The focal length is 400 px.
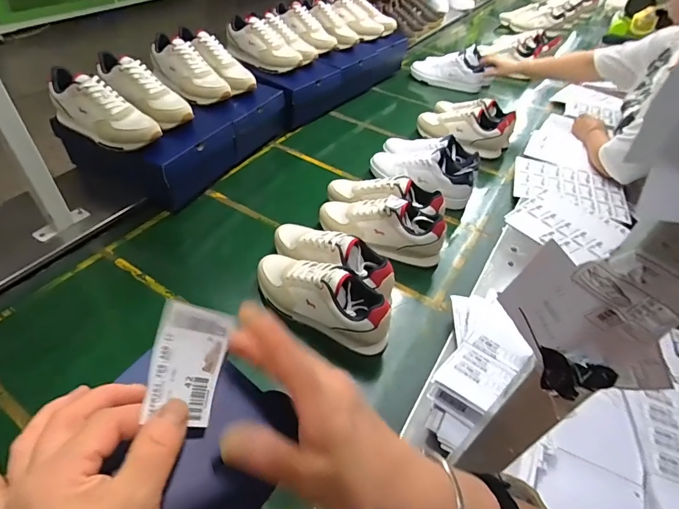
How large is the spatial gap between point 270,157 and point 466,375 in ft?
2.773

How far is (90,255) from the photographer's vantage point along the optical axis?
814mm

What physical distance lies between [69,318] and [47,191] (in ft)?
0.966

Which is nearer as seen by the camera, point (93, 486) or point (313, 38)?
point (93, 486)

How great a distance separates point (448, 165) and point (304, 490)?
972 mm

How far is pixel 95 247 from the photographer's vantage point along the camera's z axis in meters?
0.831

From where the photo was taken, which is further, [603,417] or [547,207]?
[547,207]

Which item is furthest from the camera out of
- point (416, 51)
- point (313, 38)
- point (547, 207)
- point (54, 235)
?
point (416, 51)

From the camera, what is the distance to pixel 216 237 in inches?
35.94

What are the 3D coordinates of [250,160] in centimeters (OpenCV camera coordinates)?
(-25.6, -27.0, 114.4)

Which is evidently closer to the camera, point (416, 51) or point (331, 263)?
point (331, 263)

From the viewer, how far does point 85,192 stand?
99.7cm

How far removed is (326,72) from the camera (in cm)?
128.4

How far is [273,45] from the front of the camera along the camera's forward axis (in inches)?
46.39

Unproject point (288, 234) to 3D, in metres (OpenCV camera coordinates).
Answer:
(-0.109, -0.041, 0.836)

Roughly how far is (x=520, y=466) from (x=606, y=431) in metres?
0.156

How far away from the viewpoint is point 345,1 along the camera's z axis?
1492mm

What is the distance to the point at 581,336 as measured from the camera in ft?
0.881

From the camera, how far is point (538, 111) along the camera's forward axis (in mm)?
1592

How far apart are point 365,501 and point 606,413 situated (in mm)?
568

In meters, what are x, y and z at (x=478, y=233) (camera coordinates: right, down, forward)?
(0.331, -0.050, 0.983)

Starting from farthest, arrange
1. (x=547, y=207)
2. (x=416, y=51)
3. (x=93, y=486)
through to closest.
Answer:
(x=416, y=51), (x=547, y=207), (x=93, y=486)

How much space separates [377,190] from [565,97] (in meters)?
1.310
